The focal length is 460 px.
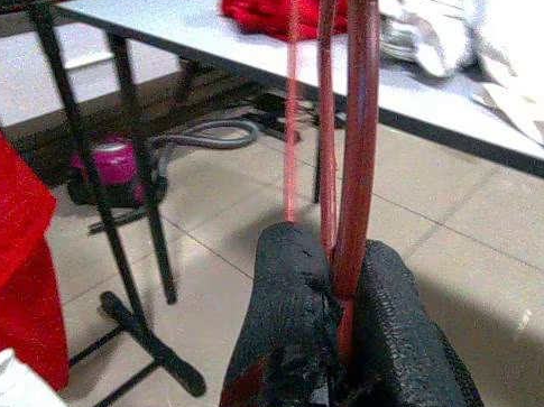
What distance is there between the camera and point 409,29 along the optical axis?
414mm

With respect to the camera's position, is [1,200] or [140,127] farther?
[140,127]

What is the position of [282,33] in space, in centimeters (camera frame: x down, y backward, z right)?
(-20.1, -54.3, 1.2)

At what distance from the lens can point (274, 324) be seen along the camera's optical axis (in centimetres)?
6.2

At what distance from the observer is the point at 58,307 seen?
736 millimetres

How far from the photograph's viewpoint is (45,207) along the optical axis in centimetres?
60.4

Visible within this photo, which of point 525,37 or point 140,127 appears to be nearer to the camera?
point 525,37

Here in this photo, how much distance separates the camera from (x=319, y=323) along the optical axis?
6.1 cm

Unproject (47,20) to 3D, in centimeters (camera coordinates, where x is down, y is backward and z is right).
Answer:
(-24.9, -64.2, -30.6)

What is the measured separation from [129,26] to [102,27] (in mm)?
70

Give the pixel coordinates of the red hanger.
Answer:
(357, 120)

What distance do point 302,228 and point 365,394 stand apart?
3.5cm

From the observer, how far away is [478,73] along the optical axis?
1.369ft

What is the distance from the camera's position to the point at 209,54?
51.8 cm

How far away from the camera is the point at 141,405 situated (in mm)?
901

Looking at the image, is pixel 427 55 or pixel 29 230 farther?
pixel 29 230

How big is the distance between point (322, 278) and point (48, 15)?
2.319ft

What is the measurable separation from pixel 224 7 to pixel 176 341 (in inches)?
28.10
